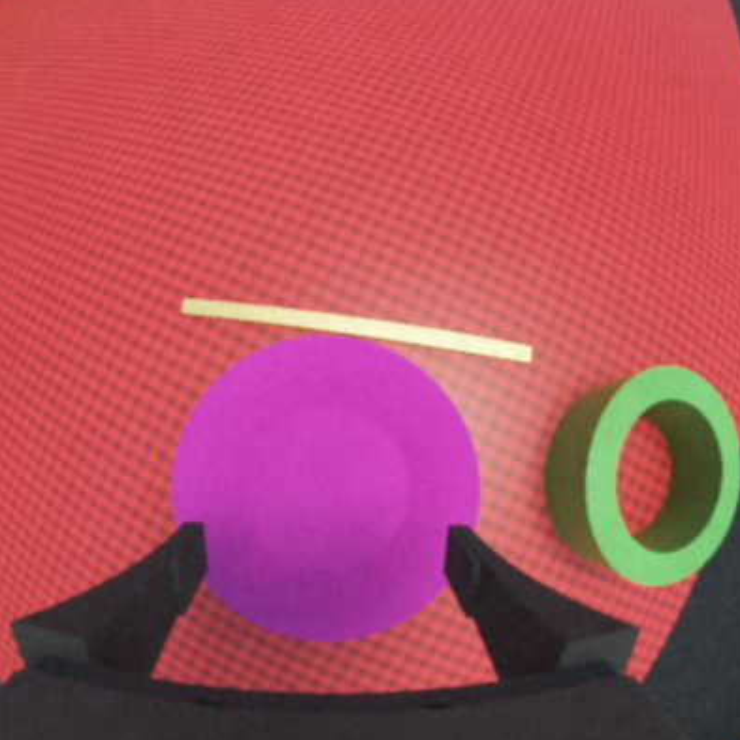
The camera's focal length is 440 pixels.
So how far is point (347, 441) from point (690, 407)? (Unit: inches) around 7.2 inches
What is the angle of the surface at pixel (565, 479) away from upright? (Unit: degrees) around 0 deg
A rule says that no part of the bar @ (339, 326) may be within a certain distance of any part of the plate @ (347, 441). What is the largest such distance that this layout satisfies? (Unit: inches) around 0.6 inches
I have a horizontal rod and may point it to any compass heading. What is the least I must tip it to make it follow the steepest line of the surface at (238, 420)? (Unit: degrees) around 27 deg
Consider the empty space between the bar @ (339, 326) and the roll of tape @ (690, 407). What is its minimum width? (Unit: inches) around 1.4 inches
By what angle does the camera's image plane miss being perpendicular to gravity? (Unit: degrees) around 11 deg
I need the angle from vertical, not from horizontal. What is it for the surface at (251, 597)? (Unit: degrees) around 63 deg
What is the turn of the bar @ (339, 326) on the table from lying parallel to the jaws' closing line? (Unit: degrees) around 8 deg
